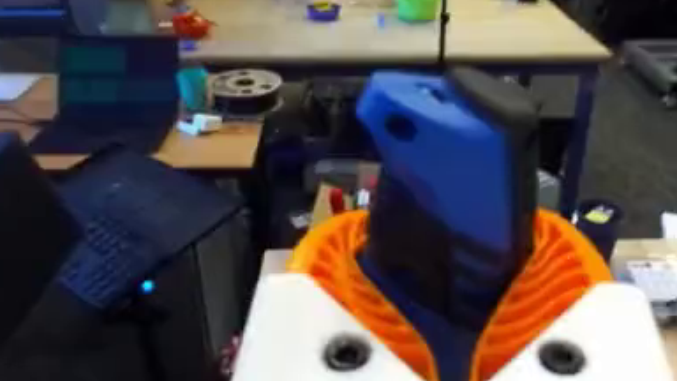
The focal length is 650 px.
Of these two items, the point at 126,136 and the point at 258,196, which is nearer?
the point at 126,136

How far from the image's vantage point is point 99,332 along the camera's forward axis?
223.3cm

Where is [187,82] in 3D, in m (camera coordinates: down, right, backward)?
(-0.296, -0.402, -1.823)

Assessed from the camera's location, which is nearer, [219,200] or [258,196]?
[219,200]

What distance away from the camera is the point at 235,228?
205.6 centimetres

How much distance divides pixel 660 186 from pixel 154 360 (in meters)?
2.36

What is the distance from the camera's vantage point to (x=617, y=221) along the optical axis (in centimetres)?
94.9

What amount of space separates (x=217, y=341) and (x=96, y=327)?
555mm

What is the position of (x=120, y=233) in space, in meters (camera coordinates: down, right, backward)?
(0.071, -0.356, -1.139)

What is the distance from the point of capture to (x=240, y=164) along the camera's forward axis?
160.0 cm

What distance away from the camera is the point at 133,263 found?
1072mm

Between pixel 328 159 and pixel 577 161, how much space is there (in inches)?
40.51

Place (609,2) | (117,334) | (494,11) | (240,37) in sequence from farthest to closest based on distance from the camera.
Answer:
(609,2)
(494,11)
(240,37)
(117,334)

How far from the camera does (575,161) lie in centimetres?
241.2

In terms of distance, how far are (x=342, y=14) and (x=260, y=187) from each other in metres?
1.01

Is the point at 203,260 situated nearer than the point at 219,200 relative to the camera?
No

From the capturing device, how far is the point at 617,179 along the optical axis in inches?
113.81

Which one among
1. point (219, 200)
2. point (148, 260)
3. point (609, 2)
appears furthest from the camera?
point (609, 2)

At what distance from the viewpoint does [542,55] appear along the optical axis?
228.7 cm

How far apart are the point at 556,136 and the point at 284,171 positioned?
44.79 inches

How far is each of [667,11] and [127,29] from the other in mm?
3844

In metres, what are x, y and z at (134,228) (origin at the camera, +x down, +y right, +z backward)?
(0.063, -0.337, -1.151)

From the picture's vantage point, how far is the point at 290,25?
2.60 m
